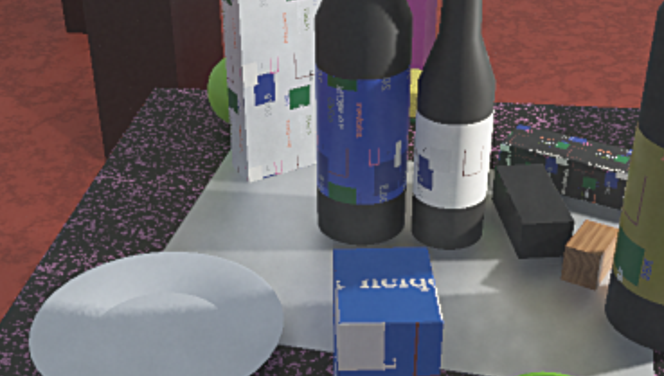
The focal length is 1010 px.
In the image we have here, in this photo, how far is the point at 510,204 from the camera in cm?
84.5

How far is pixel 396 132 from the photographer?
0.81 metres

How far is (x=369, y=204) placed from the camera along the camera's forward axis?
2.713 feet

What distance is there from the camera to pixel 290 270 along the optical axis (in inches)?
32.08

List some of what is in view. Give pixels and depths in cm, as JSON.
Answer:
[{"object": "box", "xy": [531, 211], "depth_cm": 82.6}, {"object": "bottle", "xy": [362, 74], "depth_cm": 76.9}]

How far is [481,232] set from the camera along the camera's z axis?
854 millimetres

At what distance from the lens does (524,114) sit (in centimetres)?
105.9

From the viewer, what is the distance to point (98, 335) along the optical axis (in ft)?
2.41

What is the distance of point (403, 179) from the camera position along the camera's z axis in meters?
0.84
